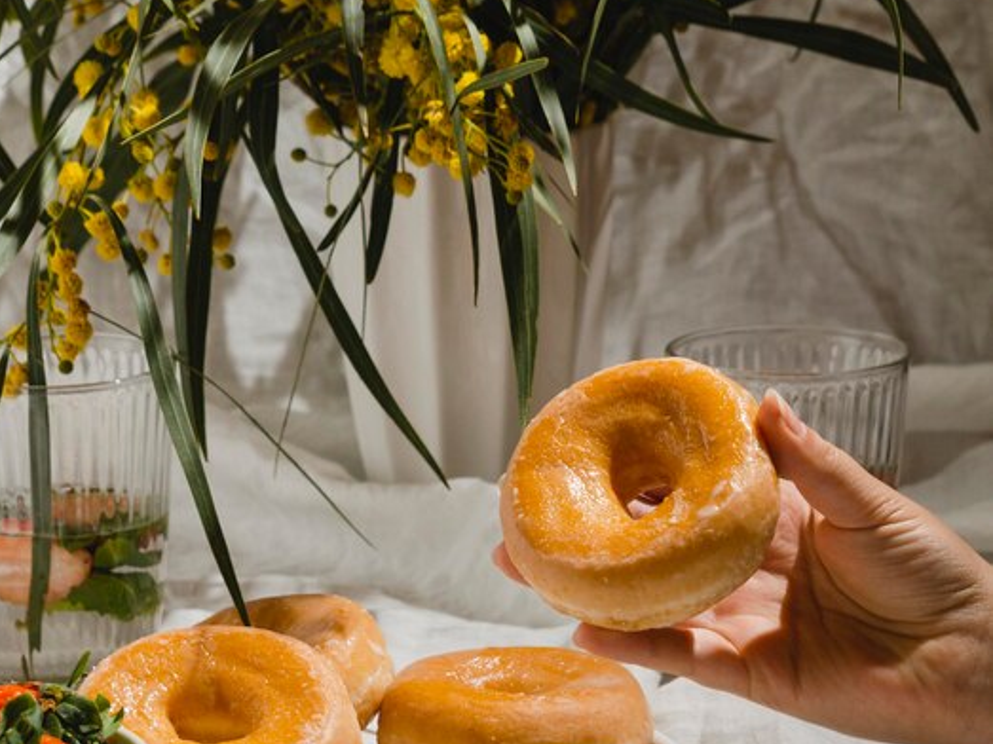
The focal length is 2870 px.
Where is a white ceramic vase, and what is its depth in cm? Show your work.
Position in the image: (469, 333)
Edge pixels: (371, 477), (602, 124)
Size in the image = √((602 - 371)² + (477 - 124)²) = 422 px
Real size ≈ 18.1 cm
Depth = focal length · real size / size in the image = 2870 · 18.1 / 422 = 123.1 cm
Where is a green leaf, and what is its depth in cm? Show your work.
Position in the image: (318, 270)
Edge pixels: (253, 92), (443, 479)
Size in the image = √((443 - 253)² + (479 - 92)²) = 431 px
Real size ≈ 15.7 cm
Depth = focal length · real size / size in the image = 2870 · 15.7 / 431 = 104.5 cm
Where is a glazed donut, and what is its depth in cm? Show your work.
Position in the image: (629, 464)
Edge pixels: (526, 579), (756, 409)
Size in the image = √((756 - 526)² + (579 - 409)²) = 286 px
Real size ≈ 9.3 cm
Depth = focal length · real size / size in the image = 2870 · 9.3 / 286 = 93.3 cm
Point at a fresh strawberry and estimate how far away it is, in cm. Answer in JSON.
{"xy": [46, 718], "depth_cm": 85.7}
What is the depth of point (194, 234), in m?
1.058
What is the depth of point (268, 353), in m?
1.461
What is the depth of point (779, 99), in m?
1.438
